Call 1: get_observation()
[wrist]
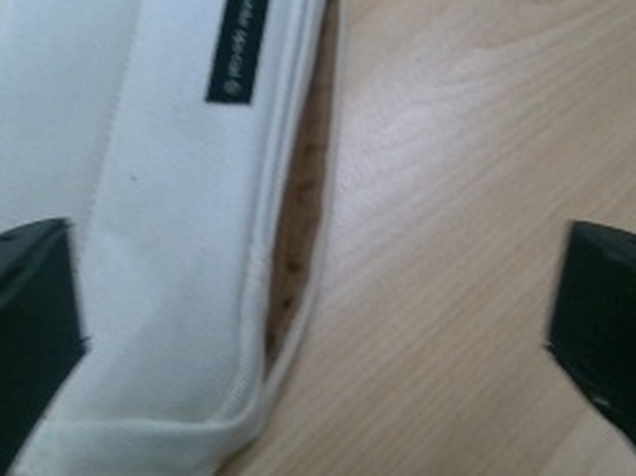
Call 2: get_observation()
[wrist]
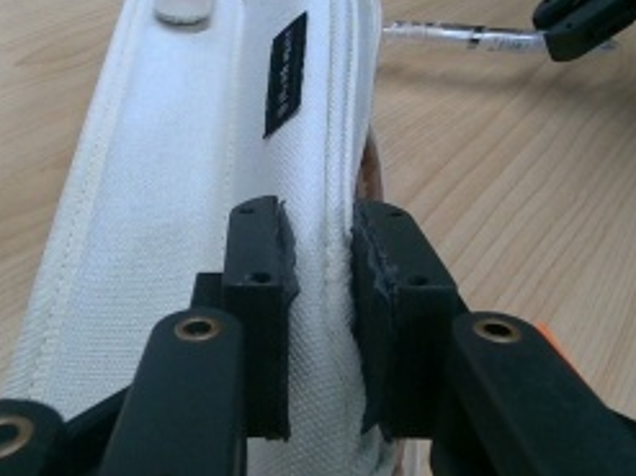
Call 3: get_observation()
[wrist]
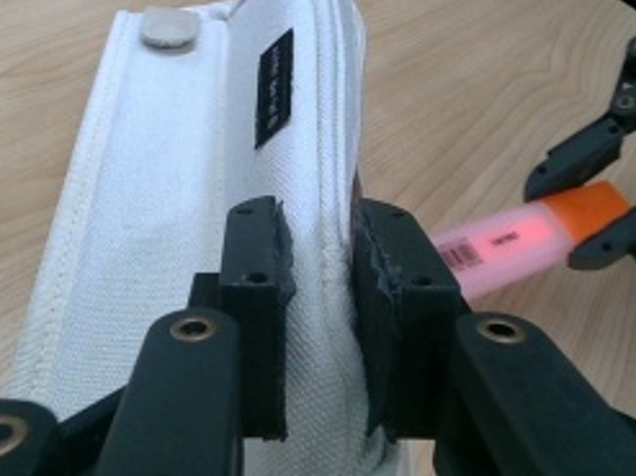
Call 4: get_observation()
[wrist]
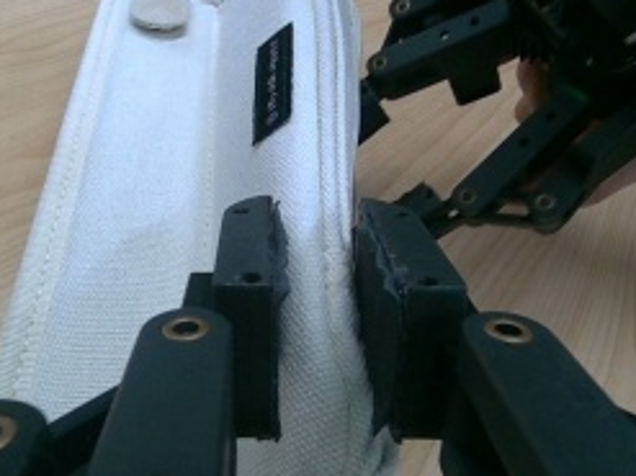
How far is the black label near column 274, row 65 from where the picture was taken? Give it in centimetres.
Around 17.3 cm.
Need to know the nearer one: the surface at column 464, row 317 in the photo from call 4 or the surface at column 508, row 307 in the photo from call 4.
The surface at column 464, row 317 in the photo from call 4.
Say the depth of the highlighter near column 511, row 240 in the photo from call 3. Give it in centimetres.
Around 19.8 cm.
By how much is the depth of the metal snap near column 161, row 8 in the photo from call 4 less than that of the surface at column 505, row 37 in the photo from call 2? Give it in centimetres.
4.9 cm.
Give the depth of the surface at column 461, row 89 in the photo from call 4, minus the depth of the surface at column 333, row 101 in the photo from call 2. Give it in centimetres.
6.4 cm.
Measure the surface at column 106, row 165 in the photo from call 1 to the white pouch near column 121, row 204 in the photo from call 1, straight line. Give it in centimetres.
Around 1.5 cm.
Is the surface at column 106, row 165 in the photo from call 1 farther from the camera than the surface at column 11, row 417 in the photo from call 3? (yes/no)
Yes.
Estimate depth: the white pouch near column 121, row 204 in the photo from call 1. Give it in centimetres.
Around 17.7 cm.
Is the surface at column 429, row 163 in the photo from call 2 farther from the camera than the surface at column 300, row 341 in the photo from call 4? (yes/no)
Yes.
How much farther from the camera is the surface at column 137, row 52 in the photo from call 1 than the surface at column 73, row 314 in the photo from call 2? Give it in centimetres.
2.7 cm.
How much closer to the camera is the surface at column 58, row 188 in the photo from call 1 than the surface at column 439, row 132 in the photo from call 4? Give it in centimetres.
12.6 cm.
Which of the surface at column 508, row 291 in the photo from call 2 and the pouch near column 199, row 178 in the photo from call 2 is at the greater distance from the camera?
The surface at column 508, row 291 in the photo from call 2.
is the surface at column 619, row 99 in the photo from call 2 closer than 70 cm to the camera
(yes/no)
Yes.
